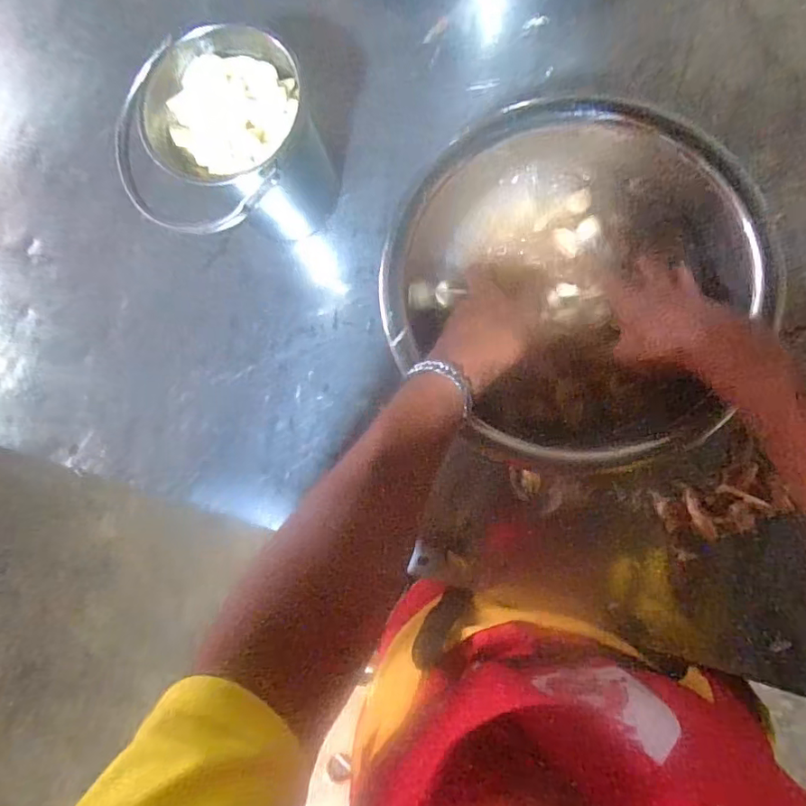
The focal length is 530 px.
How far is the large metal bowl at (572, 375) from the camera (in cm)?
44.3
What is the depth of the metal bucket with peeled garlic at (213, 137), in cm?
47.6
